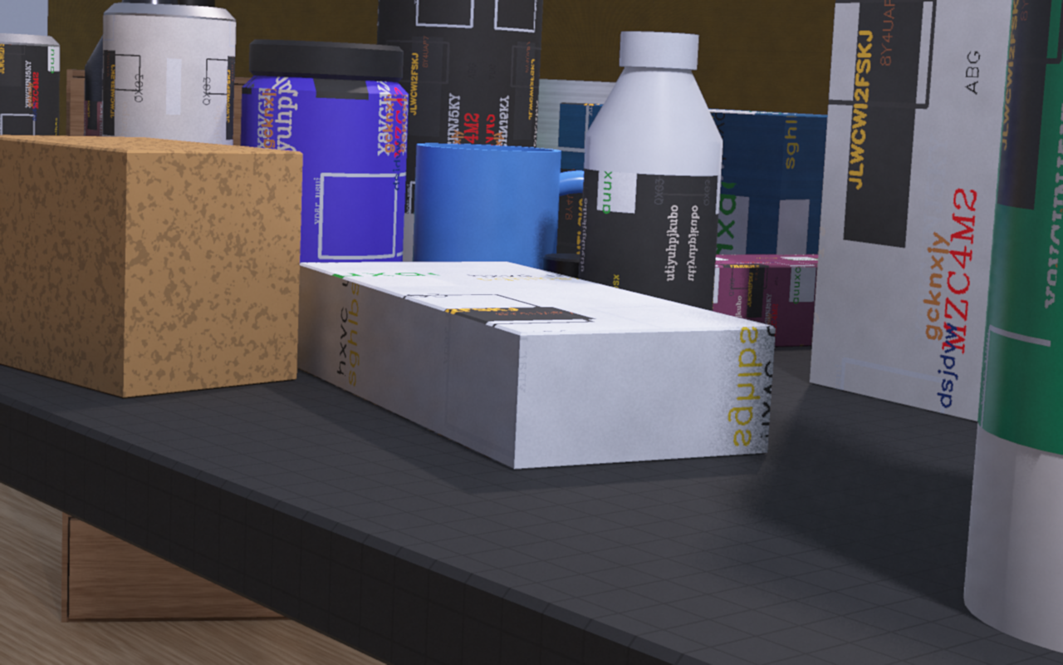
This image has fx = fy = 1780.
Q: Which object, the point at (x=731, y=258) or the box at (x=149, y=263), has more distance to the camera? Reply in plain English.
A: The point at (x=731, y=258) is farther.
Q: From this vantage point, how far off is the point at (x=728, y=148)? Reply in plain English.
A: It's 36.5 in away.
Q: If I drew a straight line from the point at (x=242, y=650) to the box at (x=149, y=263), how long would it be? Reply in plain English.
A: Somewhere around 71.9 in.
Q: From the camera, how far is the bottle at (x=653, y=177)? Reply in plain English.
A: Roughly 26.3 in from the viewpoint.
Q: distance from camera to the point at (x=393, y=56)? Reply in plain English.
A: Approximately 29.2 in.
